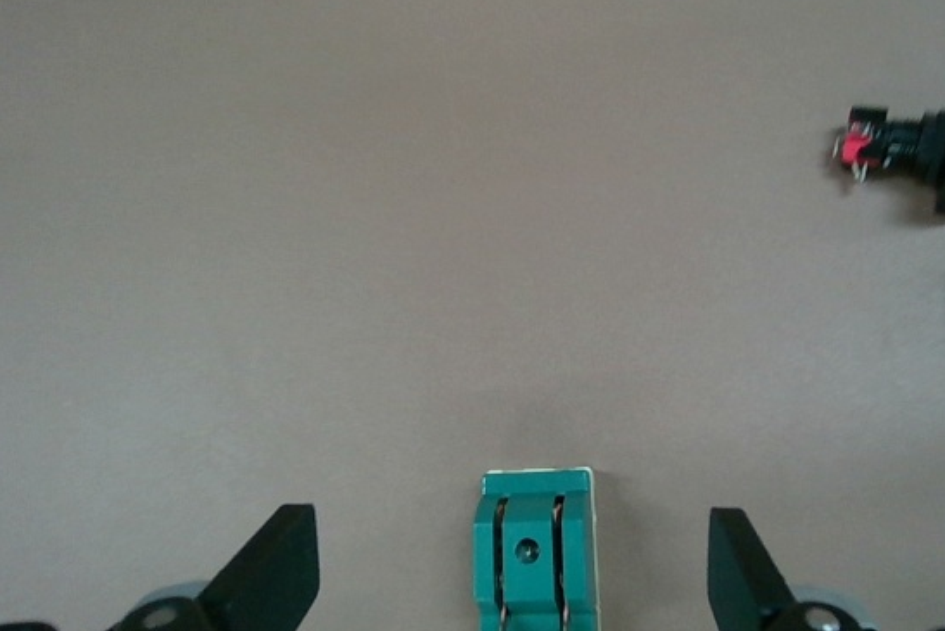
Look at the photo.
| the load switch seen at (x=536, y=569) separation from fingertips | 80 mm |
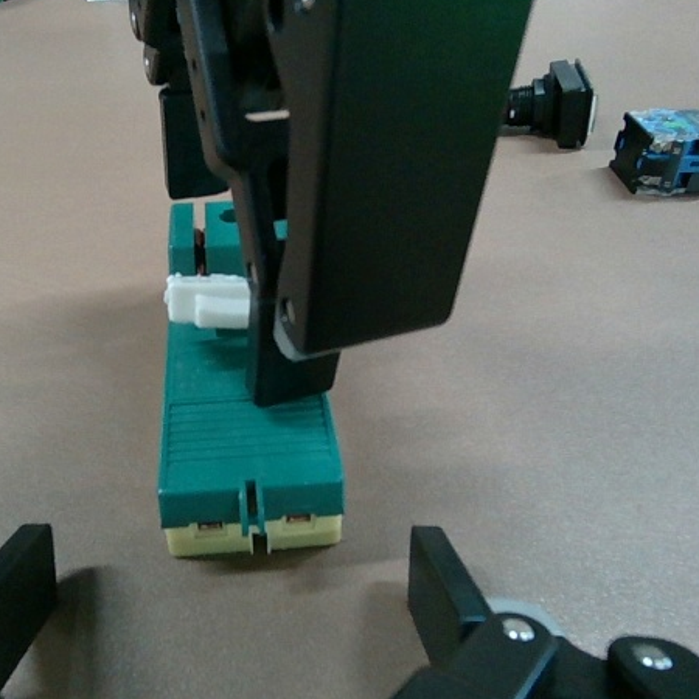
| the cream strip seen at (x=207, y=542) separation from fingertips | 20 mm |
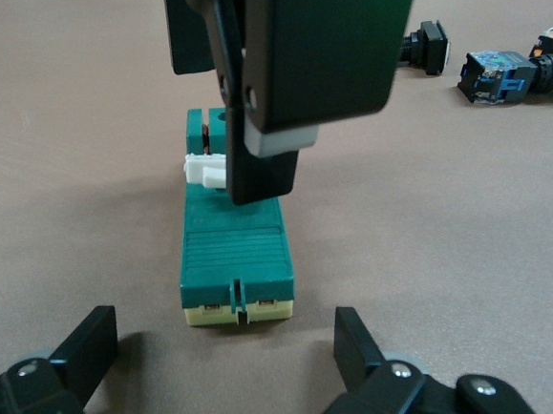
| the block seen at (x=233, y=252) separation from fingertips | 41 mm |
